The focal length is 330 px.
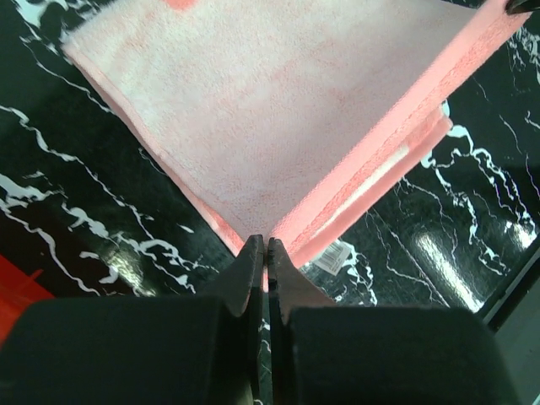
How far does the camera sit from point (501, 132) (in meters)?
0.346

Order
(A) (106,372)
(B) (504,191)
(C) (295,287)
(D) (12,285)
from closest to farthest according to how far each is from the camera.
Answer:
(A) (106,372), (C) (295,287), (D) (12,285), (B) (504,191)

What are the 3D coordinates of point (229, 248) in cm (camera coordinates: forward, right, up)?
(26.1, -3.3, -3.4)

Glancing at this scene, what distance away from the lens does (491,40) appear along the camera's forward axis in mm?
211

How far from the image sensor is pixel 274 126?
233 millimetres

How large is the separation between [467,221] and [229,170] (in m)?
0.266

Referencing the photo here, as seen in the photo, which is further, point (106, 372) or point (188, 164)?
point (188, 164)

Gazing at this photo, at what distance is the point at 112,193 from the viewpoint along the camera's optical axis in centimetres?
23.0

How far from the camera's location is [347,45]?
25.4cm

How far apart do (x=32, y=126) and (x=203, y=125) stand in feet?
0.359

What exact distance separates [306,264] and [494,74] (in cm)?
27.6

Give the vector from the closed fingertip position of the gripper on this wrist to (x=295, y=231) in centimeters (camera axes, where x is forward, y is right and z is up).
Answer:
(0.9, 1.4, 0.7)

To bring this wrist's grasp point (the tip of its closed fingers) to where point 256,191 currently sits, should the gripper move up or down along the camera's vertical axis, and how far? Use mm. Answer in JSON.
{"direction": "up", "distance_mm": 29}

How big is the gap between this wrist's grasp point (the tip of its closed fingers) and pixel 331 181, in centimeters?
5.1

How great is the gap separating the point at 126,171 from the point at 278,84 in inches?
4.95

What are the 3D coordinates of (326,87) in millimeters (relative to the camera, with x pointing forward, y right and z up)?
(242, 40, 87)

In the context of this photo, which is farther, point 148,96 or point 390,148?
point 148,96

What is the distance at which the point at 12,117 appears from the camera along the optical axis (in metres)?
0.207

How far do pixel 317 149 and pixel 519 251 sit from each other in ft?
1.024

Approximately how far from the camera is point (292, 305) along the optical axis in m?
0.075

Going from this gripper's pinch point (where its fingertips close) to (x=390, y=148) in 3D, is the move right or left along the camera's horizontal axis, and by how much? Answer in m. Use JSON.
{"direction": "right", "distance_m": 0.070}

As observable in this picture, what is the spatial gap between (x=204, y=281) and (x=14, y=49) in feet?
0.650

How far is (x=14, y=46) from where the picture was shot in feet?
0.669

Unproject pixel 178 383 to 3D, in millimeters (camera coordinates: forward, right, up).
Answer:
(29, -8, -16)

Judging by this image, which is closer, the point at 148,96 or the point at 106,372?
the point at 106,372

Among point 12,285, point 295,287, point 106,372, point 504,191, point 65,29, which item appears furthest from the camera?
point 504,191

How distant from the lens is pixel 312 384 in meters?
0.029
